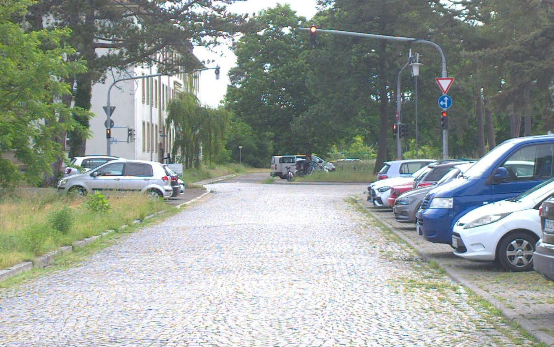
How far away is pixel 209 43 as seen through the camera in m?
63.0

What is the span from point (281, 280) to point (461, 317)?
4066 millimetres

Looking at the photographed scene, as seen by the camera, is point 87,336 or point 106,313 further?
point 106,313

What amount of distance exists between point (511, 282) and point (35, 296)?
20.3ft

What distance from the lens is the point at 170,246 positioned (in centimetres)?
2442

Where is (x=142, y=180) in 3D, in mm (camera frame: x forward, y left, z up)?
(45102, 4398, -220)

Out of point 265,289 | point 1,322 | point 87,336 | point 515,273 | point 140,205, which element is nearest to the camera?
point 87,336

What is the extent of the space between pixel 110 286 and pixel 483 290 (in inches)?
183

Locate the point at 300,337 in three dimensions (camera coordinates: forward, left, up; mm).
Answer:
(11960, -203, -1405)

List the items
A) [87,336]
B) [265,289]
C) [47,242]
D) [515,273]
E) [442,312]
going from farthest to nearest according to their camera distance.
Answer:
[47,242] > [515,273] > [265,289] > [442,312] > [87,336]

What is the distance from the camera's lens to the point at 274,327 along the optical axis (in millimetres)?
12577

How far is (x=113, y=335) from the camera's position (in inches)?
473

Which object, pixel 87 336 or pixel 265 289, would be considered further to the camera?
pixel 265 289

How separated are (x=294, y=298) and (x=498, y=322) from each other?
93.6 inches

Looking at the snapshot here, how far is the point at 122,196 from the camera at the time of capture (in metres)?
37.6

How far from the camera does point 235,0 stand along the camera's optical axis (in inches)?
2683

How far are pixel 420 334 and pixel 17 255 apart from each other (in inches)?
390

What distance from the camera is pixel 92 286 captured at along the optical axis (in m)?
17.4

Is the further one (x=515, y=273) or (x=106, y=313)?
(x=515, y=273)

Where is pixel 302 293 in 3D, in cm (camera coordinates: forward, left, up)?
(1575, -29, -136)

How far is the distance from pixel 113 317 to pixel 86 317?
1.23 ft

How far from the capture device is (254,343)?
37.6 feet

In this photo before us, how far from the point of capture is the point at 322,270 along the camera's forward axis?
19.4 meters
